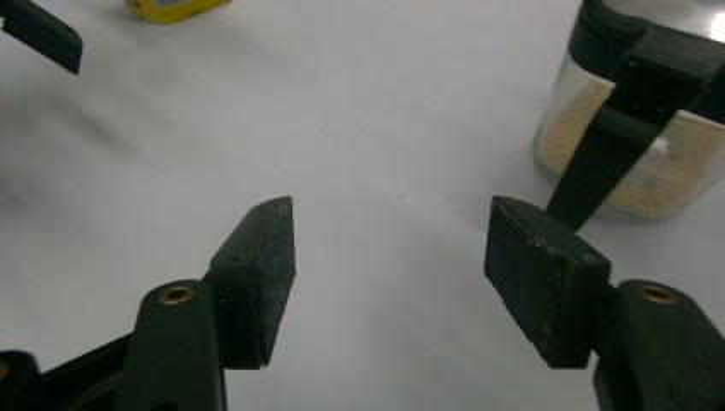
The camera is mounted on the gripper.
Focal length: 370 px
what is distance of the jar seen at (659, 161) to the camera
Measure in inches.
6.3 inches.

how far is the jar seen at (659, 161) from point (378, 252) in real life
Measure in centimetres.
13.1 centimetres.

